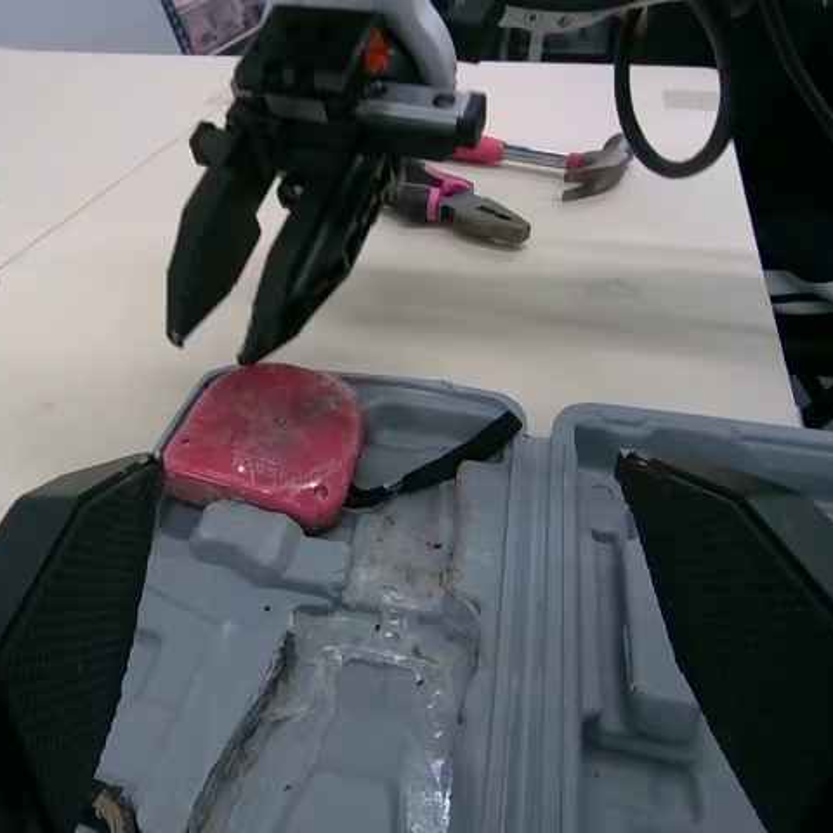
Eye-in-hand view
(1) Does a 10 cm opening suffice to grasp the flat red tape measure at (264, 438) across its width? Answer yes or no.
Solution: Yes
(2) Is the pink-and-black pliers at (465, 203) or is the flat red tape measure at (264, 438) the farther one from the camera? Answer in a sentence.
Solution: Seen from the camera, of the pink-and-black pliers at (465, 203) and the flat red tape measure at (264, 438) the further one is the pink-and-black pliers.
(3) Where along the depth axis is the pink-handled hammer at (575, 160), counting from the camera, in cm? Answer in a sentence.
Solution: Looking through the camera, the pink-handled hammer at (575, 160) is about 41.4 cm away.
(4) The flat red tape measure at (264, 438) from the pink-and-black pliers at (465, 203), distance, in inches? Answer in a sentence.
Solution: As the crow flies, the flat red tape measure at (264, 438) to the pink-and-black pliers at (465, 203) is 8.6 in.
